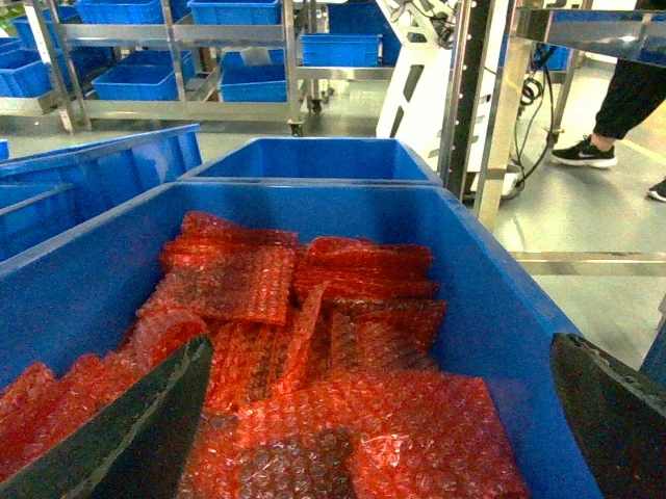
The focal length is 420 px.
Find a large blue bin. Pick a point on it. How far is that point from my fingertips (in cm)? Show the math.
Where the fingertips would meet: at (376, 352), depth ≈ 10.1 cm
Large blue bin: at (299, 160), depth ≈ 97.1 cm
Forward = object depth - fingertip depth = 97.1 - 10.1 = 87.0 cm
Right of the fingertips ≈ -10.3 cm
Down from the fingertips ≈ -25.0 cm
Distance = sqrt(forward^2 + right^2 + down^2) = sqrt(87.0^2 + (-10.3)^2 + (-25.0)^2) = 91.1 cm
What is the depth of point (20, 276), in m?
0.270
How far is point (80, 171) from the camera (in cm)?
56.9
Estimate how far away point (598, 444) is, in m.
0.083
